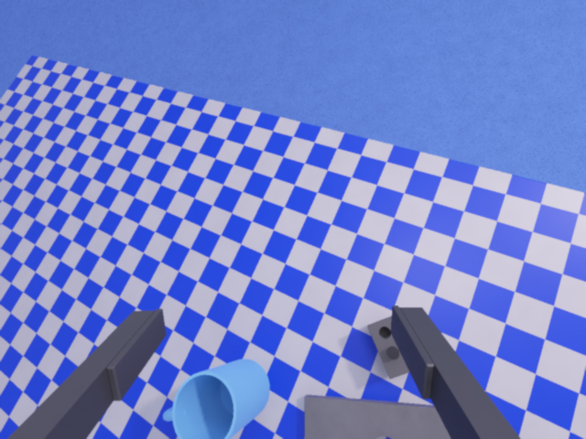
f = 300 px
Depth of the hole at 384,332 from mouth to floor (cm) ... 2
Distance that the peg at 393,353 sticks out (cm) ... 1
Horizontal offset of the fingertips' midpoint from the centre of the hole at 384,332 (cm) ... 5
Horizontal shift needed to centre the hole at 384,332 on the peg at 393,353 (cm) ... 2
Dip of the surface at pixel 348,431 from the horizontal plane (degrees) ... 0
